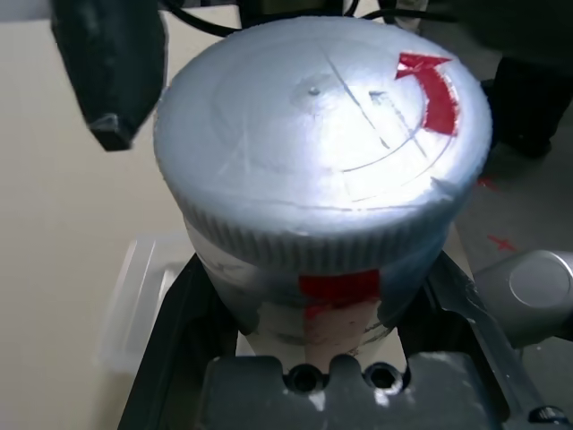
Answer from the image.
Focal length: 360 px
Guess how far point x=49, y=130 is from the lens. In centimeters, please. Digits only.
42.2
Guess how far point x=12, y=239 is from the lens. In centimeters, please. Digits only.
31.7
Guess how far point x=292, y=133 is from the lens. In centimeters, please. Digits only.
5.8
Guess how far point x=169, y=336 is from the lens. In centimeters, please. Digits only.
7.6
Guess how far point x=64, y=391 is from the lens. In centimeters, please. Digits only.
23.7
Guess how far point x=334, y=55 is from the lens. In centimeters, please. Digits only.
6.7
